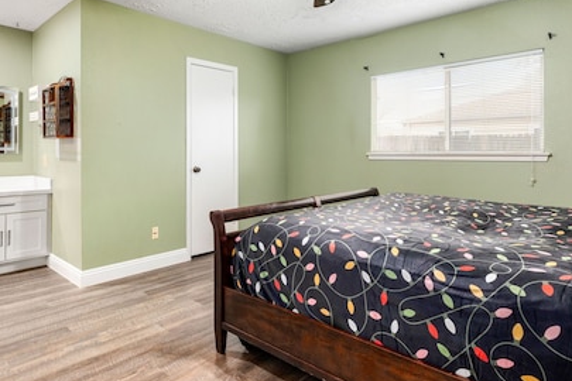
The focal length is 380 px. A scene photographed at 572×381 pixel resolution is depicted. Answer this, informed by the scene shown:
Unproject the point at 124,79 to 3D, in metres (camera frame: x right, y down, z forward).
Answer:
(-1.48, -1.01, 3.21)

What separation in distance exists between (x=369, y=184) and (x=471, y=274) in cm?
294

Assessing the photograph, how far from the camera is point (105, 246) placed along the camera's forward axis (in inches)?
125

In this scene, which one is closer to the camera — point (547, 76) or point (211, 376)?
point (211, 376)

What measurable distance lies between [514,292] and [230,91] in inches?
139

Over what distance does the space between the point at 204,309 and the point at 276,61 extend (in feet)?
10.8

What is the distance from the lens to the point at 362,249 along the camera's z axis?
1.66m

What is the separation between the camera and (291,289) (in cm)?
186

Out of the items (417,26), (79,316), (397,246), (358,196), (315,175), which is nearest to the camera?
(397,246)

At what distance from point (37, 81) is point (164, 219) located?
1.97m

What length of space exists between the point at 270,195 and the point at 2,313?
10.1 ft

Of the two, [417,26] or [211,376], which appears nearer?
[211,376]

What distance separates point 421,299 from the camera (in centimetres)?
147

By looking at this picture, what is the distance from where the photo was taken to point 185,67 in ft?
12.2

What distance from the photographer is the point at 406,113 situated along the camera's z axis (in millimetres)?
4030

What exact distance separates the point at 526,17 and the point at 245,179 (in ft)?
10.0

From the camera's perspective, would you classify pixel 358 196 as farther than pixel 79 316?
Yes

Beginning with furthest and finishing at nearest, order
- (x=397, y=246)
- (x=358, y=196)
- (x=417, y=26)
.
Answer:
(x=417, y=26)
(x=358, y=196)
(x=397, y=246)

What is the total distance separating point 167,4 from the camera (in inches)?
123

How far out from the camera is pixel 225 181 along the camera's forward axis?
4.27m

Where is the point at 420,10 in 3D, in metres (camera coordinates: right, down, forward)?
(1.20, -1.66, 3.51)

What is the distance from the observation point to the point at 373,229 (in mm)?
1858

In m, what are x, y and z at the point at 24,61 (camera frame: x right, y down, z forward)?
(-2.76, -1.36, 3.56)
